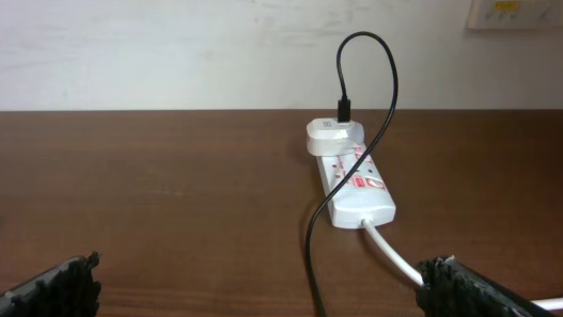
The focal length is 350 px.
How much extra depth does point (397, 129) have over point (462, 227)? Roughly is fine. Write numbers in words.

Nineteen centimetres

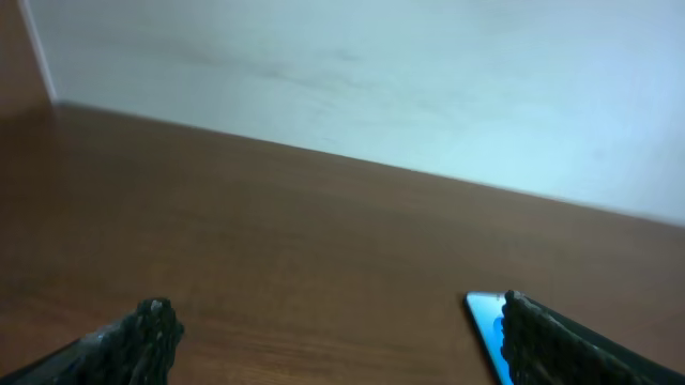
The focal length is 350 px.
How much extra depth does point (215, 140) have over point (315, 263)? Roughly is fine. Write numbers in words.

Twenty-two centimetres

